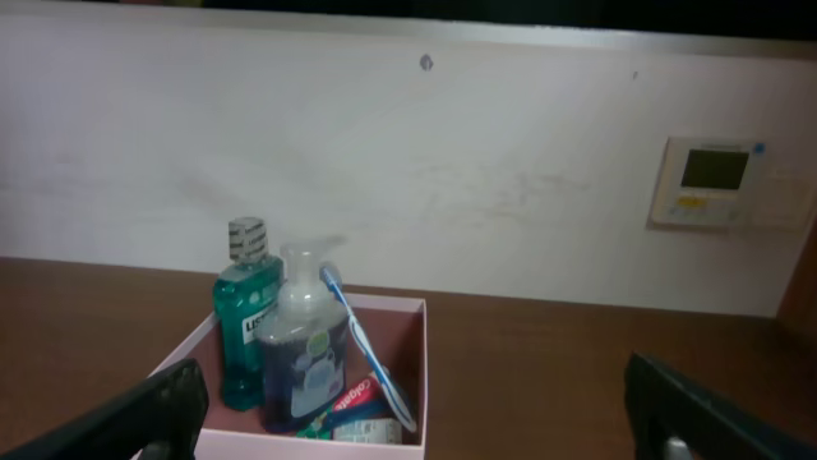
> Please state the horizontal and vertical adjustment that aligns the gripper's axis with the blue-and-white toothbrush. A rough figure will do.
Left 1 centimeter, down 21 centimeters
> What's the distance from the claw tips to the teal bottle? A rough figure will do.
29 centimeters
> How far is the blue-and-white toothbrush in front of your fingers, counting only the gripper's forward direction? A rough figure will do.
20 centimeters
